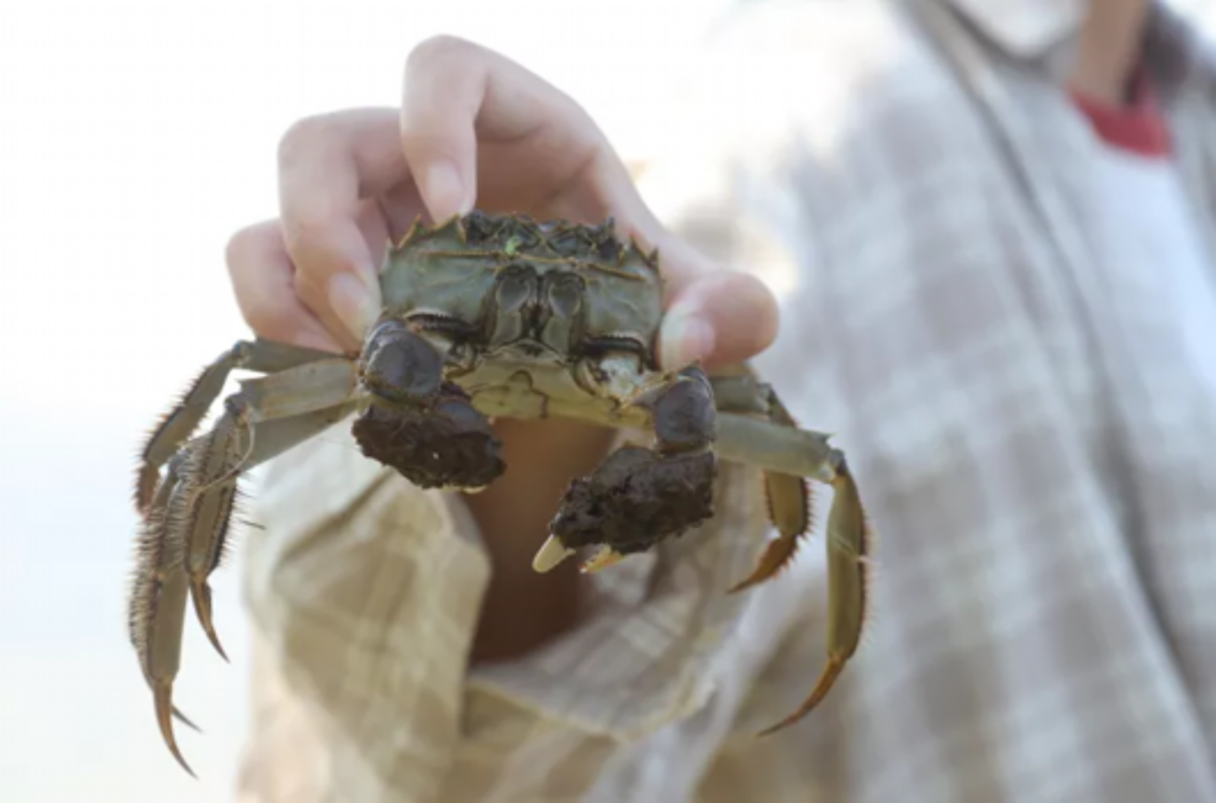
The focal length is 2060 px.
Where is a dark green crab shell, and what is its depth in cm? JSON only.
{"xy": [531, 244], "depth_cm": 47.5}
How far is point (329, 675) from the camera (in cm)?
58.5
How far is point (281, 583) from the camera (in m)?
0.580
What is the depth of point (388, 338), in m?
0.409
